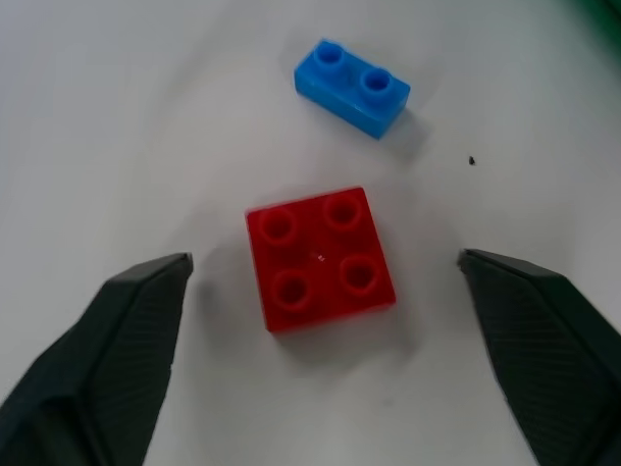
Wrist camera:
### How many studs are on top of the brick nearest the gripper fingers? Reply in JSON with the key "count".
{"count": 4}

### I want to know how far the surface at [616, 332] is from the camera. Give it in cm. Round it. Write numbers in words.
Six centimetres

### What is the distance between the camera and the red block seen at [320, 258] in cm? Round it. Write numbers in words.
Ten centimetres

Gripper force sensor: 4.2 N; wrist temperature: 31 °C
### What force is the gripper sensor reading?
4.2 N

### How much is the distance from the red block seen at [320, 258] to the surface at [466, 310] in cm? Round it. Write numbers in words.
Four centimetres

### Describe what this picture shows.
A red toy brick sits between two dark gripper fingers on a pale surface, with a smaller blue brick just beyond it.

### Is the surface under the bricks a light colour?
Yes, the surface is a light grey or white.

